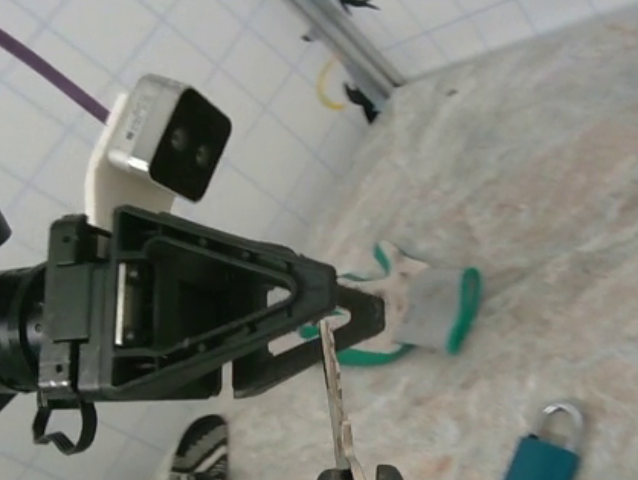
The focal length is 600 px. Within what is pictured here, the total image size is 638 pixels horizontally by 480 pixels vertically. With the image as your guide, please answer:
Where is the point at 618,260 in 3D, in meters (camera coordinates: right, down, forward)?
(0.194, 0.013, 0.376)

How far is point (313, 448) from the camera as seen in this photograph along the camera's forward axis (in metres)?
0.498

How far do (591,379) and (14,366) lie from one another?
0.300 metres

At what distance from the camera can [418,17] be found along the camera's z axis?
754 millimetres

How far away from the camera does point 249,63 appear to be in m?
0.803

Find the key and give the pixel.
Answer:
(338, 392)

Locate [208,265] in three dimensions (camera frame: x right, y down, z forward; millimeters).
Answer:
(-45, 11, 248)

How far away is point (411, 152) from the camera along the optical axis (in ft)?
2.269

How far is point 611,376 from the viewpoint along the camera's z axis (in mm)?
330

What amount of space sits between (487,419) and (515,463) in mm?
51

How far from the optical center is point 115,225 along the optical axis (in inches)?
8.16

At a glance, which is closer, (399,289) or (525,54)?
(399,289)

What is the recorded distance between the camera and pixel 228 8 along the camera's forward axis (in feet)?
2.583

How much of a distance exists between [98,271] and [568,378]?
278mm

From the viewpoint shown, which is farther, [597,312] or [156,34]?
[156,34]

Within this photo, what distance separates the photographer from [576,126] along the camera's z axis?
0.493 m

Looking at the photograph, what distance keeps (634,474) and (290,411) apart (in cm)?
33.1

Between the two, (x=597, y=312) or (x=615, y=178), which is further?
(x=615, y=178)
